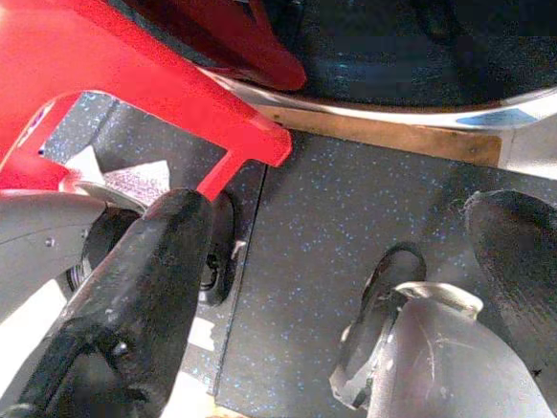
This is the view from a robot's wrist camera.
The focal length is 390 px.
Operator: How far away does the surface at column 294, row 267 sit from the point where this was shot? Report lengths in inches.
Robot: 24.4in
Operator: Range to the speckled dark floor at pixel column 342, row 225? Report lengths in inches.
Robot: 23.8in
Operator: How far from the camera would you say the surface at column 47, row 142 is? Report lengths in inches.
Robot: 29.2in
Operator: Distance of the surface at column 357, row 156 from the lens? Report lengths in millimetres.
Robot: 606mm
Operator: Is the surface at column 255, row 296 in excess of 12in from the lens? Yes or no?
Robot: yes
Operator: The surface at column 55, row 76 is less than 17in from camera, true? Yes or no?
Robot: yes
